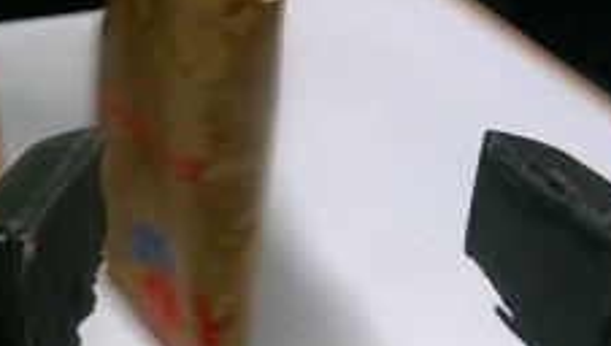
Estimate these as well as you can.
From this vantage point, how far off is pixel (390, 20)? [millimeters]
620
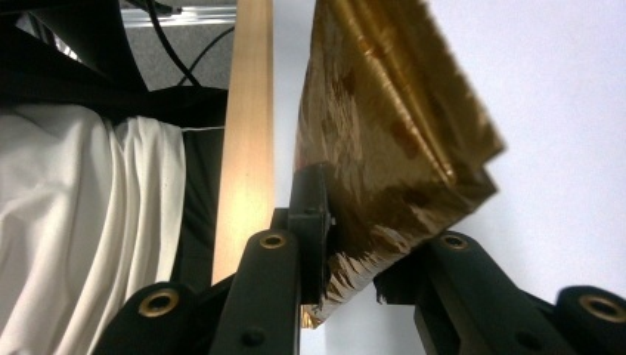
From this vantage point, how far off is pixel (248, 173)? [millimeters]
311
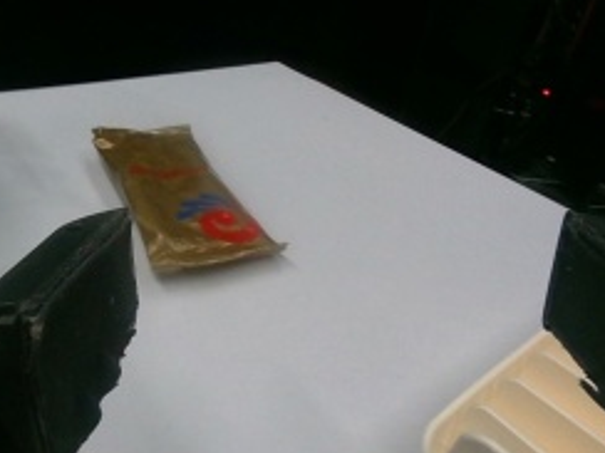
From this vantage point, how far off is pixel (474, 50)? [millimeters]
1524
